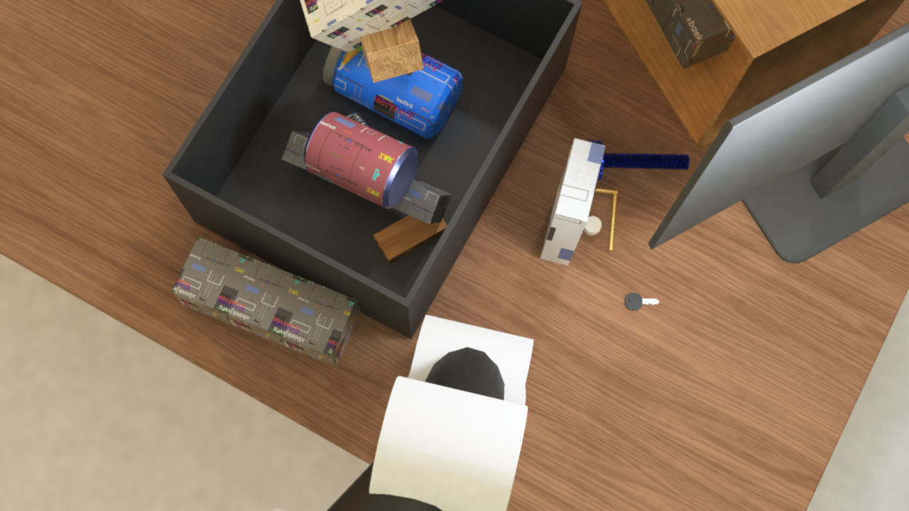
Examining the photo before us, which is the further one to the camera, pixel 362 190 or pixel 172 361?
pixel 172 361

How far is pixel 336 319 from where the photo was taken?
1.279 meters

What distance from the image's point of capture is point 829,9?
3.886ft

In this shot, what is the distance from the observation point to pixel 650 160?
137.7 cm

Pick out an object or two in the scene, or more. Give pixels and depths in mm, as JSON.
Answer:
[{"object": "box", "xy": [572, 201], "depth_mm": 1208}, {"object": "key", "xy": [638, 301], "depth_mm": 1360}]

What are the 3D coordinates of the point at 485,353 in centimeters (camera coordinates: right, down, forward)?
(3.1, 9.7, 113.2)

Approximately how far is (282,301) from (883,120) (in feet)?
2.204

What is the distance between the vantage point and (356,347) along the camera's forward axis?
52.89 inches

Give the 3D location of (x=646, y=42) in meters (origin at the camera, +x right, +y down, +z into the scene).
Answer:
(0.243, -0.270, 1.449)

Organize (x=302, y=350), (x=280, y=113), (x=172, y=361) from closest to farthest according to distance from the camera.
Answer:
(x=302, y=350)
(x=280, y=113)
(x=172, y=361)

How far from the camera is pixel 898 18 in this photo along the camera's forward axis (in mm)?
1470

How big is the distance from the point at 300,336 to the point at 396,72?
0.317 metres

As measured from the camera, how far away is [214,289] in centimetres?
128.6

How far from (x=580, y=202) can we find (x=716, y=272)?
0.259 metres

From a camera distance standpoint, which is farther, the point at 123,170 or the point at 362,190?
the point at 123,170

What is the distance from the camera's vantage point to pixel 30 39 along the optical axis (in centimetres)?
144.2

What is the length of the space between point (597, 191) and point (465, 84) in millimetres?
214

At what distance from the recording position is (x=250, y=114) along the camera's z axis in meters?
1.357
